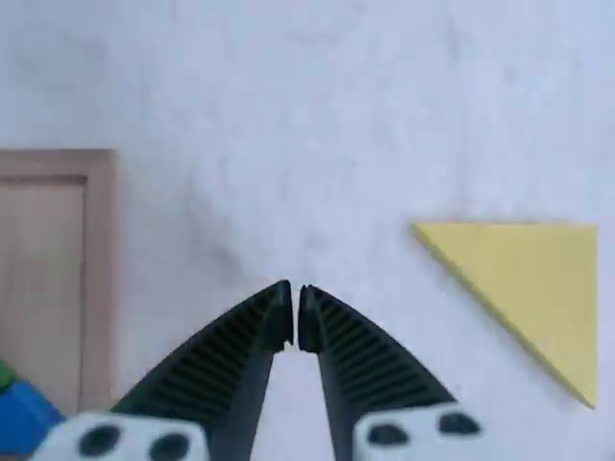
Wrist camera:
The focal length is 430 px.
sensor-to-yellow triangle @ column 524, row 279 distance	167 millimeters.
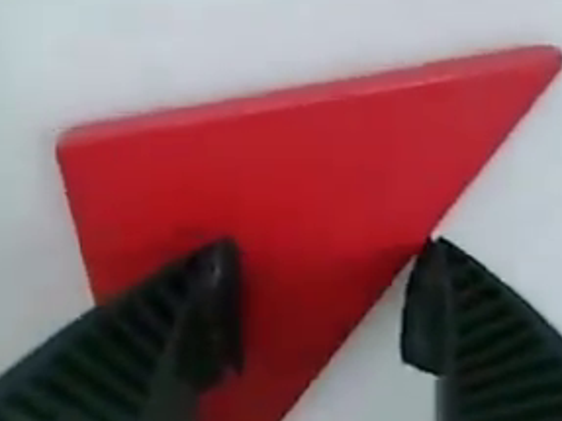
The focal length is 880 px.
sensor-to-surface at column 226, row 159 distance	118 millimeters.
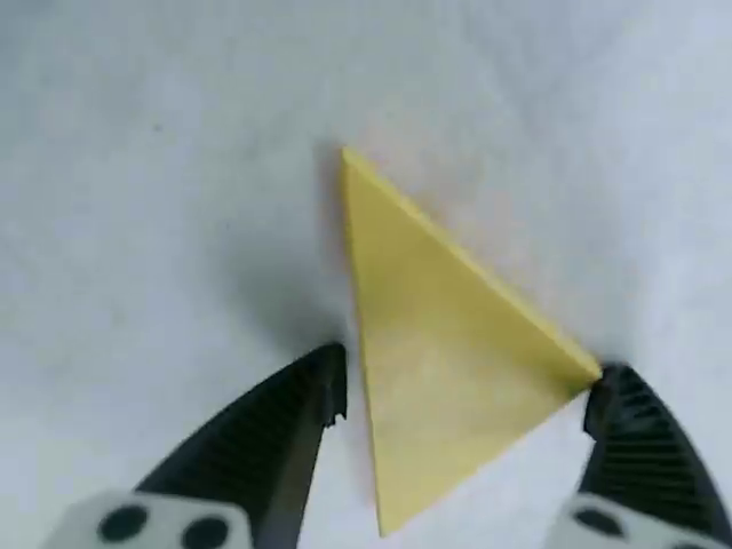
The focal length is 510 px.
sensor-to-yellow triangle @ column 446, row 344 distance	122 millimeters.
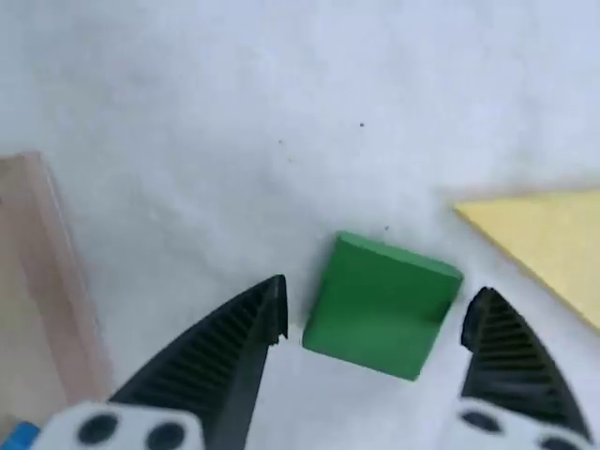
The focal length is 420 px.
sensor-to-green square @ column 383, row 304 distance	118 millimeters.
